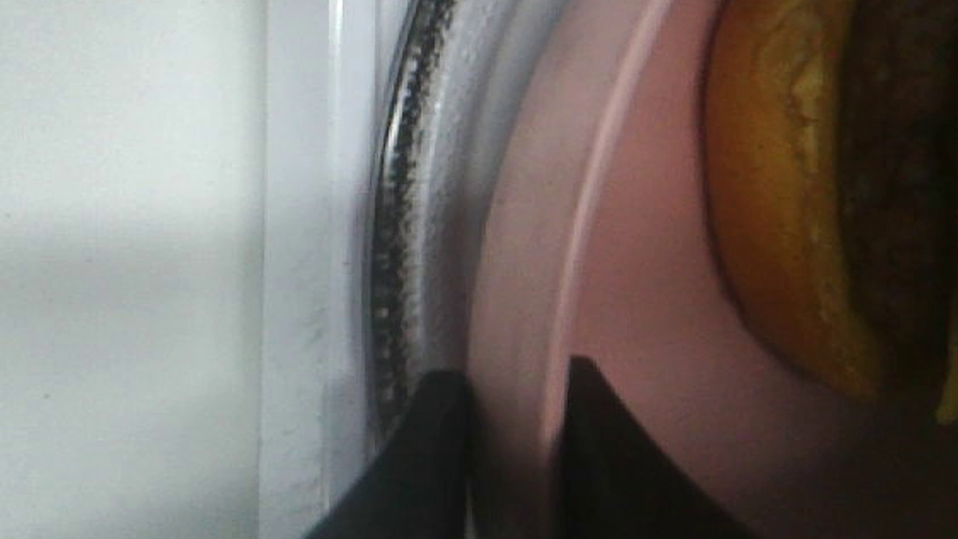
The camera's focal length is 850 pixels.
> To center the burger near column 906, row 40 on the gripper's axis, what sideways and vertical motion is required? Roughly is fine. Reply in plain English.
3 inches right and 2 inches up, roughly.
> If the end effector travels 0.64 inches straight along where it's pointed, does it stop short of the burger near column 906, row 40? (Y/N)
Y.
